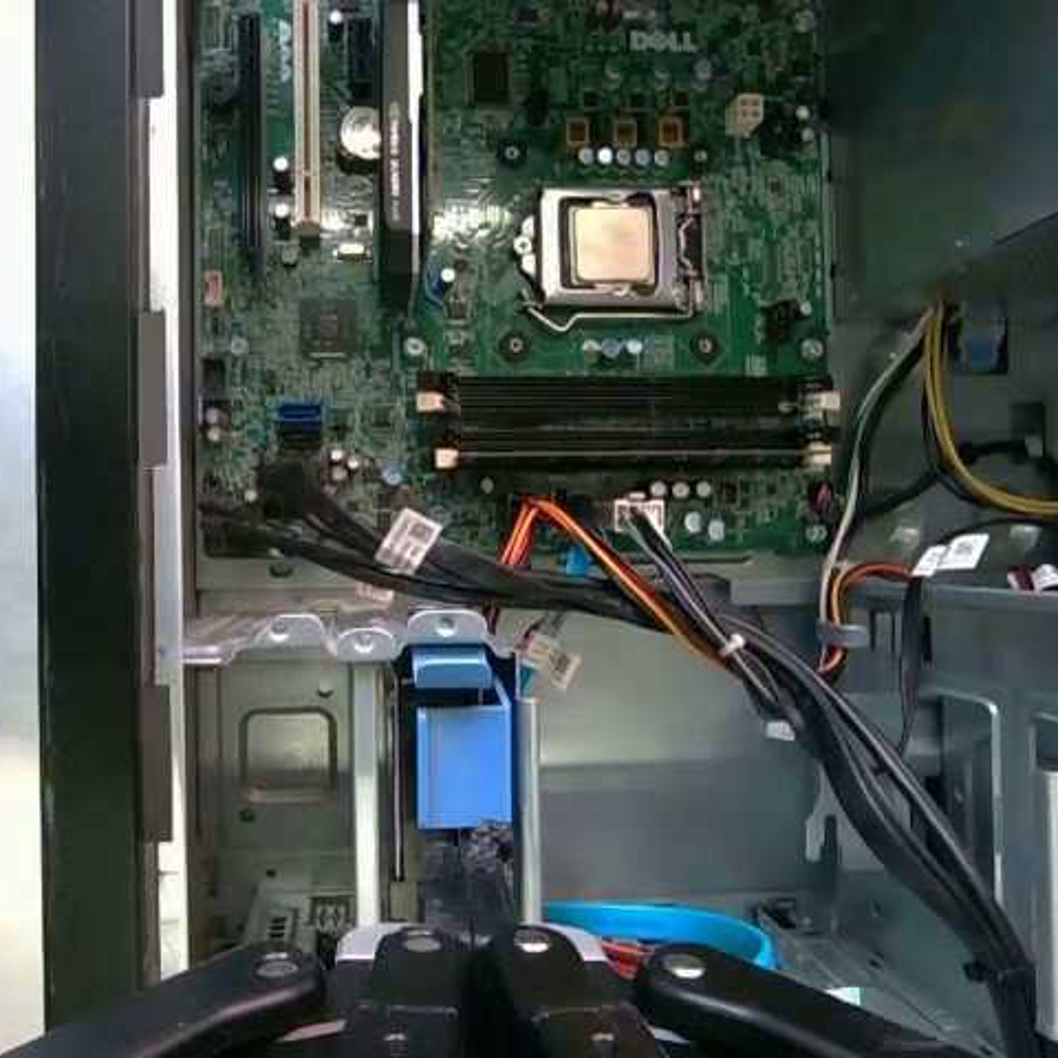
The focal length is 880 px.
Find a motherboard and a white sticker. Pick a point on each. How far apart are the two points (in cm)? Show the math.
Motherboard: at (512, 232), depth ≈ 33.6 cm
White sticker: at (415, 530), depth ≈ 25.9 cm
Gap in the image plane ≈ 12.2 cm
Depth gap = 33.6 - 25.9 = 7.7 cm
Distance = √(gap in the image plane² + depth gap²) = √(12.2² + 7.7²) = 14.4 cm
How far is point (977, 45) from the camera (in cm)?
26.9
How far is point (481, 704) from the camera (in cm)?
19.6
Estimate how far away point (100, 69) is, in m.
0.171
